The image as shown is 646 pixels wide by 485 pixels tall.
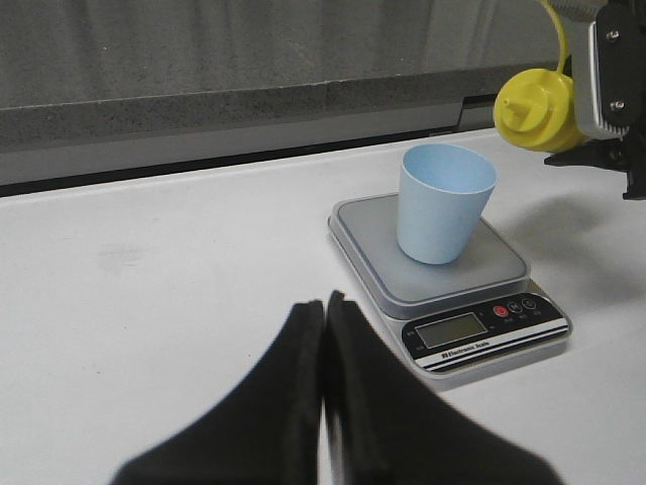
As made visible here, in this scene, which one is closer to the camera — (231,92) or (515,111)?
(515,111)

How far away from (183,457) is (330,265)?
16.07 inches

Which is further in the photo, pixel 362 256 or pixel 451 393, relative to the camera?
pixel 362 256

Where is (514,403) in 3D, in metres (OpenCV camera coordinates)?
(0.137, 0.132, 0.359)

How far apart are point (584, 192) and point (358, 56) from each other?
1.082ft

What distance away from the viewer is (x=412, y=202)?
1.278ft

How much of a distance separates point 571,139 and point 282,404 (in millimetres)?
364

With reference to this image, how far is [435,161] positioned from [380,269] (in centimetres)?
10.4

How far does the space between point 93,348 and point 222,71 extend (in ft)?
1.124

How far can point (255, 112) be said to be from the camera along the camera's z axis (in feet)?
1.836

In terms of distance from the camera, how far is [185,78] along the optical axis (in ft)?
1.819

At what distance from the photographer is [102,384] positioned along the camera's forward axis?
351 millimetres

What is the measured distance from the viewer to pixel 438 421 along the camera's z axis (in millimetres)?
69

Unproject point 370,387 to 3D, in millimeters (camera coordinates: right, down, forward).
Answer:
(8, 27, 80)

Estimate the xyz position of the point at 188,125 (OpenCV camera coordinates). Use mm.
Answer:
(-147, -102, 539)

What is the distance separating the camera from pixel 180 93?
52.1 cm

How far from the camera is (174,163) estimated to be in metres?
0.576

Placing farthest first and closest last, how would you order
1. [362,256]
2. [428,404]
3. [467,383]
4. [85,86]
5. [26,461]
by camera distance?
[85,86] > [362,256] > [467,383] > [26,461] > [428,404]

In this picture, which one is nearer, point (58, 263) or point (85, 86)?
point (58, 263)

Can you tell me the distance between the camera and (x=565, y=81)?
0.355 m

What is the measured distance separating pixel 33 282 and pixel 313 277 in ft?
0.784

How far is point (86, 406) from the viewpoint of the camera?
33.6cm

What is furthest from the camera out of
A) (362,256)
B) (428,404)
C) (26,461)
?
(362,256)
